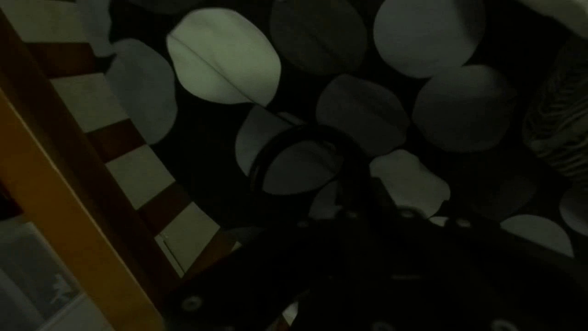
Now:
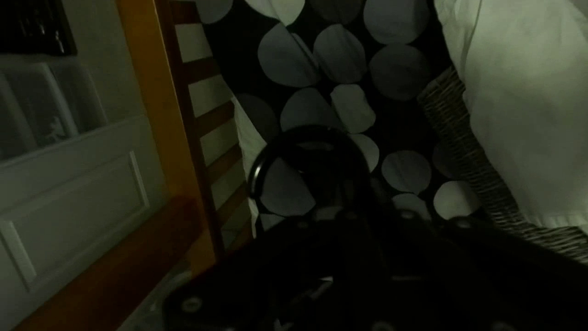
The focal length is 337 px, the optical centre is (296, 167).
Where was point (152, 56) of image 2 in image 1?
[76, 229]
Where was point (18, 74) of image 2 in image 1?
[3, 246]
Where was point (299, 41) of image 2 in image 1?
[293, 120]
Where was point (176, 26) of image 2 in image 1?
[113, 162]
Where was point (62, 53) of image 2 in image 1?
hidden
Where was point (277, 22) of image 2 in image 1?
[251, 106]
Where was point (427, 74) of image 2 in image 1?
[513, 97]
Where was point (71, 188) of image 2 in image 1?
out of view
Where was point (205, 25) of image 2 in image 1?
[152, 146]
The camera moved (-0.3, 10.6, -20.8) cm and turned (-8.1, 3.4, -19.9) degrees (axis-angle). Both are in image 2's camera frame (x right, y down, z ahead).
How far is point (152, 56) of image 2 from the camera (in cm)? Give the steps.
Match in image 1: (76, 229)
Lens distortion: small
Without the rotation = (76, 229) rotated by (8.1, -3.4, 19.9) degrees = (46, 98)
Shift in x = 46 - 152 = -106 px
Pixels from centre = 46 - 296 = -250 px
Depth = (focal length · move right - pixels from centre · move ahead) / shift = (337 · (-0.3) - (-250) · (-20.8)) / (-106) = (-101.1 - 5200) / (-106) = -5301.1 / (-106) = 50.0 cm
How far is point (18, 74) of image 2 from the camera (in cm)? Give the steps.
Match in image 1: (3, 246)
Lens distortion: small
Without the rotation = (3, 246) rotated by (8.1, -3.4, 19.9) degrees = (-35, 88)
Shift in x = -35 - 18 = -53 px
Pixels from centre = -35 - 296 = -331 px
Depth = (focal length · move right - pixels from centre · move ahead) / shift = (337 · (-0.3) - (-331) · (-20.8)) / (-53) = (-101.1 - 6884.8) / (-53) = -6985.9 / (-53) = 131.8 cm
